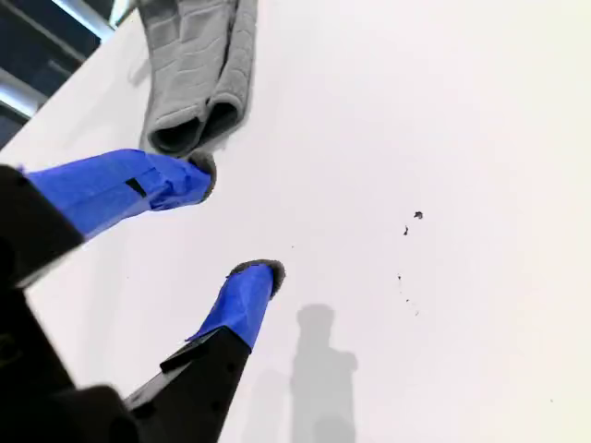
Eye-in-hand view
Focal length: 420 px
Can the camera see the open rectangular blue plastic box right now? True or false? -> False.
